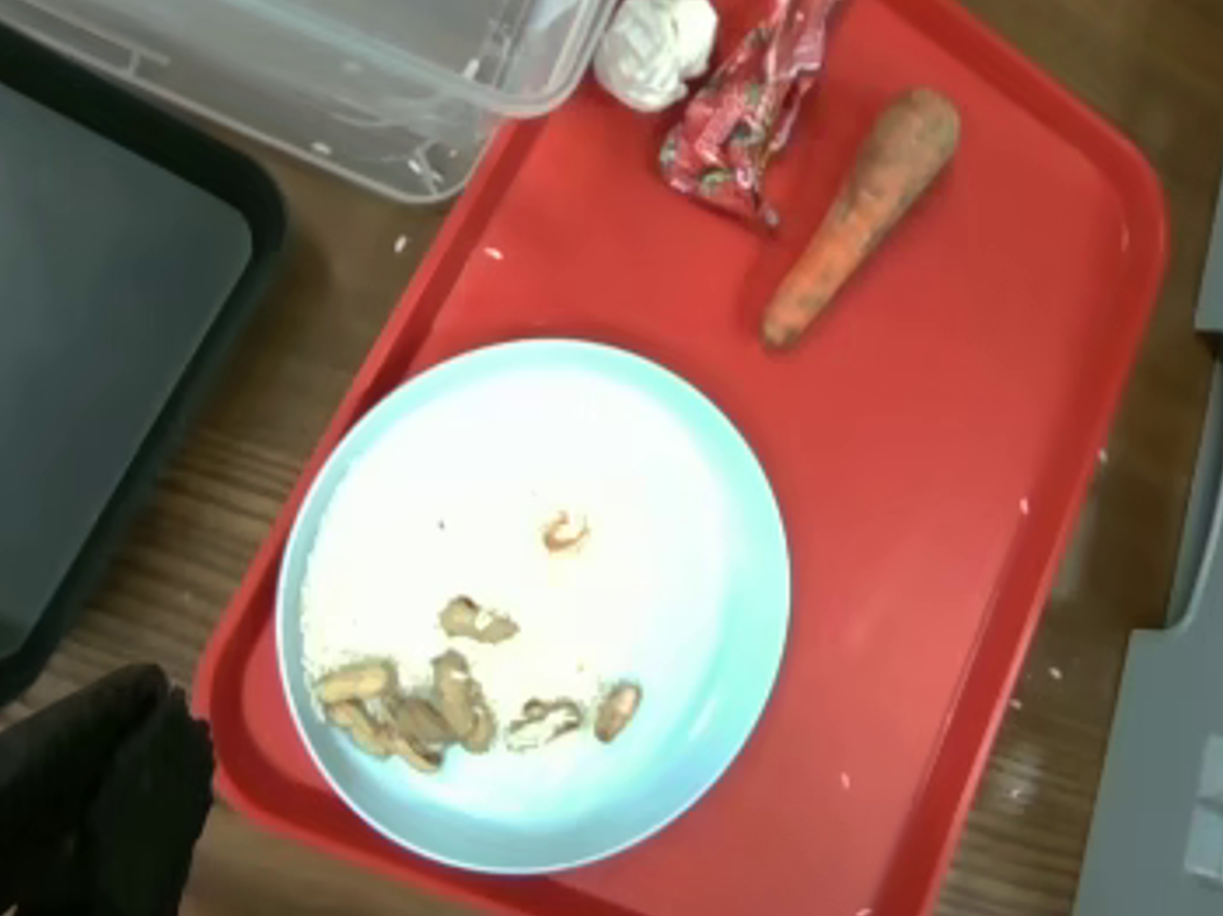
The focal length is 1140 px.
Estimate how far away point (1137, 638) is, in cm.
52.7
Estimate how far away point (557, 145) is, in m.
0.436
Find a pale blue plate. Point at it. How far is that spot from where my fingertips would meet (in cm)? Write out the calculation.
Where the fingertips would meet: at (736, 725), depth ≈ 9.5 cm
Pale blue plate: at (515, 812), depth ≈ 39.8 cm
Forward = object depth - fingertip depth = 39.8 - 9.5 = 30.3 cm
Right of the fingertips ≈ -8.1 cm
Down from the fingertips ≈ 13.8 cm
Distance = √(forward² + right² + down²) = √(30.3² + (-8.1)² + 13.8²) = 34.3 cm
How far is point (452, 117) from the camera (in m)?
0.359
